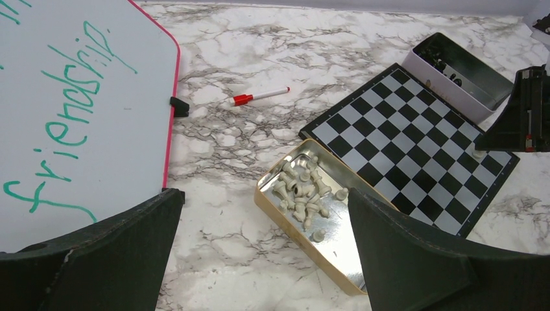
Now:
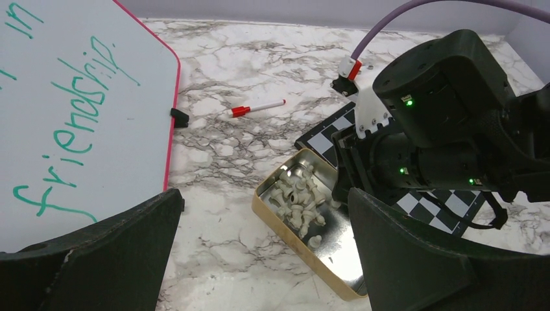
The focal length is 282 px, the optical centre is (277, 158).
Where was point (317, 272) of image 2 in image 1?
[321, 266]
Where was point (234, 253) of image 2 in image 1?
[236, 246]
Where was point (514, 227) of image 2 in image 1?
[527, 220]
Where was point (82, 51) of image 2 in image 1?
[75, 37]
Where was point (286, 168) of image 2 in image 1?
[290, 159]
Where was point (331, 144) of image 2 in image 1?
[336, 134]
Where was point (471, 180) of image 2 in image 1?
moved
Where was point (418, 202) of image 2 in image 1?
[427, 194]
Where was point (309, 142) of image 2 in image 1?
[313, 131]
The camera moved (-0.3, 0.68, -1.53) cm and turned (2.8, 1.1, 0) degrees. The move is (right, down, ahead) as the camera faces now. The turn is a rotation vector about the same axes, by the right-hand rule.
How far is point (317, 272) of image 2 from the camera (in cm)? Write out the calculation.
In image 1: (321, 266)
Lens distortion: small
Without the rotation = (321, 266) rotated by (-2.8, -1.1, 0) degrees = (316, 282)
Parallax in y = 282 − 272 = 10 px
Pixels from centre = 282 − 158 = 124 px
Depth = (focal length × move down − pixels from centre × move ahead) / parallax = (282 × 0.68 − 124 × (-1.53)) / 10 = (191.76 − (-189.72)) / 10 = 381.48 / 10 = 38.1 cm
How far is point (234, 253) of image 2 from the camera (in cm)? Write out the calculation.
In image 1: (236, 246)
Lens distortion: small
Without the rotation = (236, 246) rotated by (-2.8, -1.1, 0) degrees = (230, 262)
Parallax in y = 262 − 253 = 9 px, too small to triangulate
Depth ≈ 37.5 cm
